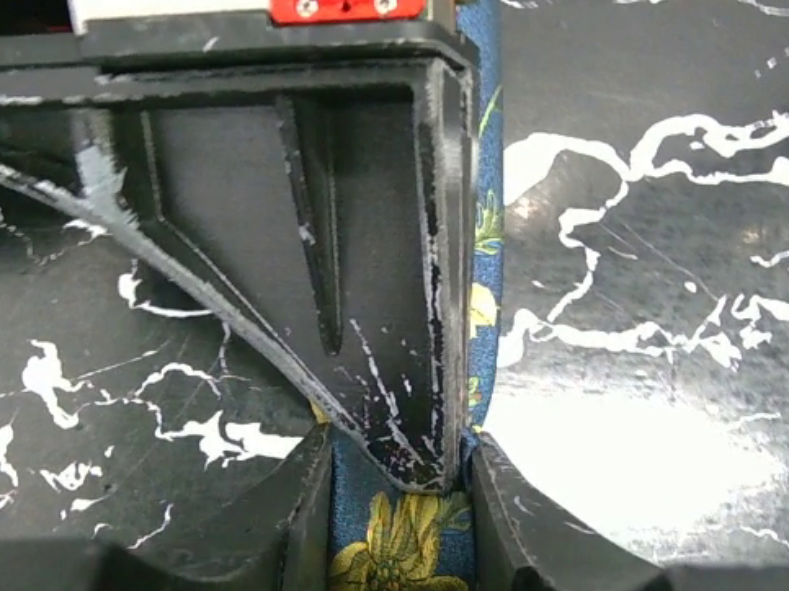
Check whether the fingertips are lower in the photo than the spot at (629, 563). No.
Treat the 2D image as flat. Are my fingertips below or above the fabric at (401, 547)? Above.
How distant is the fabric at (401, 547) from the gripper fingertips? 23 mm.
